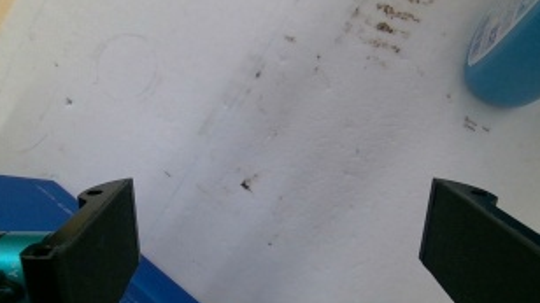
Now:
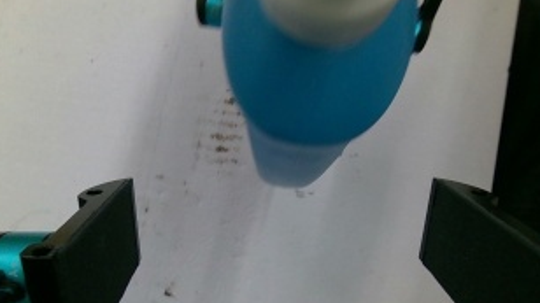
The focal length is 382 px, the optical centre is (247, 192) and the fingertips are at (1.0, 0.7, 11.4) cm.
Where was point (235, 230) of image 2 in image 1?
[361, 140]
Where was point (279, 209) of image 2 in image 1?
[432, 135]
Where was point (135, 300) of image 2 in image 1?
[204, 178]
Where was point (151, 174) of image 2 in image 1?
[280, 32]
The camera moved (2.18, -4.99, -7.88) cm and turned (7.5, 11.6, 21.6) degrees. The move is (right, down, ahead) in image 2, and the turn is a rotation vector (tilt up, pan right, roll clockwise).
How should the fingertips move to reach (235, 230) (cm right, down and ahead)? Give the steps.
In image 1: (361, 140)
Lens distortion: small
Without the rotation = (361, 140) rotated by (-7.5, -11.6, -21.6) degrees = (265, 168)
Parallax in y = 168 − 230 = -62 px
Pixels from centre = 168 − 192 = -24 px
Depth = (focal length × move down − pixels from centre × move ahead) / parallax = (382 × (-4.99) − (-24) × (-7.88)) / (-62) = (-1906.18 − 189.12) / (-62) = -2095.3 / (-62) = 33.8 cm
Right of the camera = (x − centre x) × depth / focal length = (235 − 247) × 33.8 / 382 = -1.1 cm
Down from the camera = (y − centre y) × depth / focal length = (230 − 192) × 33.8 / 382 = 3.4 cm
From the fingertips = (right, down, depth) − fingertips = (-1.1, 3.4, 33.8) − (1.0, 0.7, 11.4) = (-2.1, 2.7, 22.4) cm
Between the fingers? no
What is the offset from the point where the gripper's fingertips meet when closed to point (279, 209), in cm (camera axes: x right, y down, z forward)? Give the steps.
In image 1: (432, 135)
Lens distortion: small
Without the rotation = (432, 135) rotated by (-7.5, -11.6, -21.6) degrees = (322, 142)
Parallax in y = 142 − 209 = -67 px
Pixels from centre = 142 − 192 = -50 px
Depth = (focal length × move down − pixels from centre × move ahead) / parallax = (382 × (-4.99) − (-50) × (-7.88)) / (-67) = (-1906.18 − 394) / (-67) = -2300.18 / (-67) = 34.3 cm
Right of the camera = (x − centre x) × depth / focal length = (279 − 247) × 34.3 / 382 = 2.9 cm
Down from the camera = (y − centre y) × depth / focal length = (209 − 192) × 34.3 / 382 = 1.5 cm
From the fingertips = (right, down, depth) − fingertips = (2.9, 1.5, 34.3) − (1.0, 0.7, 11.4) = (1.9, 0.8, 22.9) cm
Between the fingers? no
